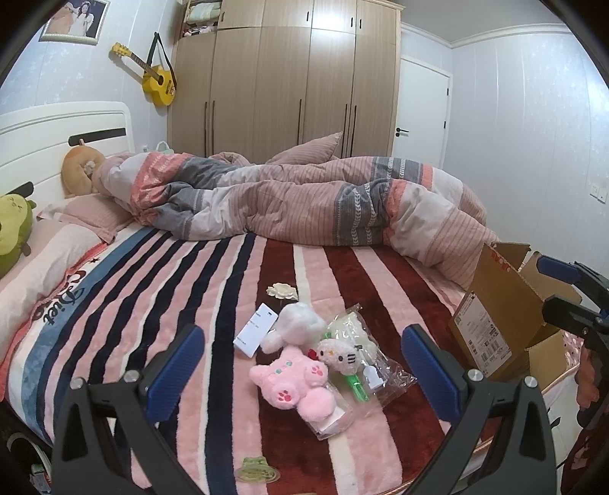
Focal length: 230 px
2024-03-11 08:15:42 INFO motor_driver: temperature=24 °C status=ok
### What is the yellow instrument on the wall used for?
Playing music

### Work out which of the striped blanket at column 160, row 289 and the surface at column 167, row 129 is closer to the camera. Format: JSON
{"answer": "striped blanket at column 160, row 289"}

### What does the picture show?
A bedroom with a striped bed holding plush toys and a plastic bag, seen from between gripper jaws.

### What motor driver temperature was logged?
24 °C

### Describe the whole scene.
A bed with a striped cover has a bunched-up comforter across it and some pink and white plush items in the middle. A cardboard box sits at the right, and tall wooden wardrobes and a white door are in the background. Gripper jaws with blue pads reach in from the bottom, and part of another gripper shows at the right edge.

